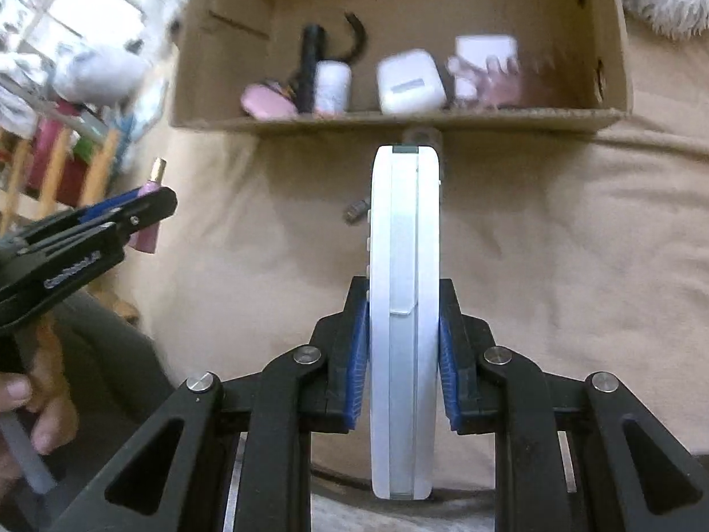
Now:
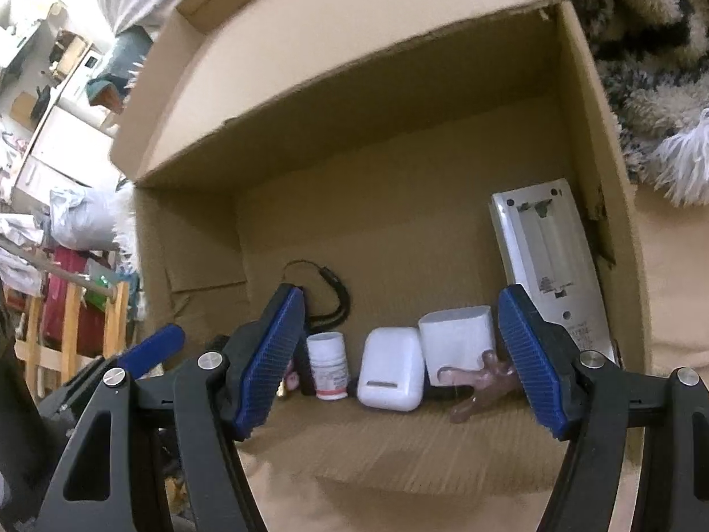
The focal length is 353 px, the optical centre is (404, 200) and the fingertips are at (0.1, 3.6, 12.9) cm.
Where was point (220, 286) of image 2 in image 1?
[249, 28]
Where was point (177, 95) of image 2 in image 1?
out of view
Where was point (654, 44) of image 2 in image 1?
out of view
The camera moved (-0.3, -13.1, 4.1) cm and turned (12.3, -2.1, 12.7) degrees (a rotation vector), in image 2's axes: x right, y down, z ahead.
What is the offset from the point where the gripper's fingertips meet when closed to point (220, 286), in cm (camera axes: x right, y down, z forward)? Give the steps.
Match in image 1: (249, 28)
Lens distortion: too large to triangulate
Depth ≈ 25.8 cm
Right of the camera ≈ -15.2 cm
Down from the camera ≈ 7.1 cm
Offset = (right, down, depth) − fingertips = (-15.2, 7.1, 25.8) − (0.1, 3.6, 12.9) = (-15.3, 3.5, 12.9) cm
Between the fingers? no
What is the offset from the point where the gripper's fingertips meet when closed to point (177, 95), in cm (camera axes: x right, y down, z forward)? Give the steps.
Match in image 1: out of view, so can't triangulate
Depth ≈ 23.0 cm
Right of the camera ≈ -18.1 cm
Down from the camera ≈ -8.4 cm
Offset = (right, down, depth) − fingertips = (-18.1, -8.4, 23.0) − (0.1, 3.6, 12.9) = (-18.2, -12.0, 10.1) cm
Between the fingers? no
